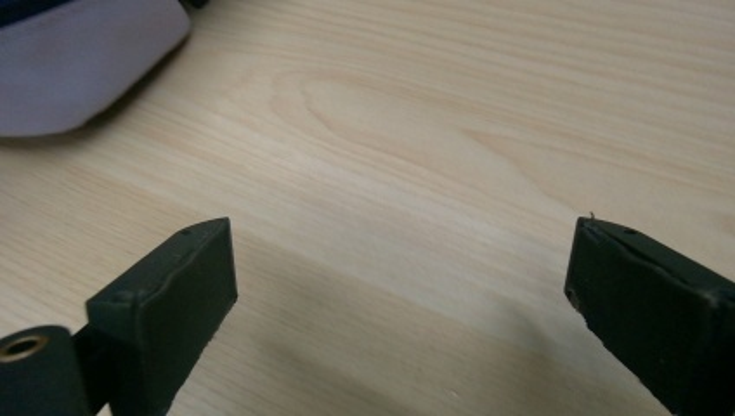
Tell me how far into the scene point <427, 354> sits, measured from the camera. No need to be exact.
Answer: roughly 105 mm
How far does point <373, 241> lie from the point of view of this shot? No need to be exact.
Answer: roughly 123 mm
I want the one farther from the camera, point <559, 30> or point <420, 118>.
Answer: point <559, 30>
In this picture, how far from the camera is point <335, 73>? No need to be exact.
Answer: roughly 163 mm
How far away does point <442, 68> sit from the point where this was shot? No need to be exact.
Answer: roughly 163 mm
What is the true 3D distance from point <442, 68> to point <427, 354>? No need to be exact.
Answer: roughly 118 mm
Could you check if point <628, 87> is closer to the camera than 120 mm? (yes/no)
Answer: no
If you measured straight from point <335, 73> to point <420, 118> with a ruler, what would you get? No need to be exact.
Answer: roughly 44 mm
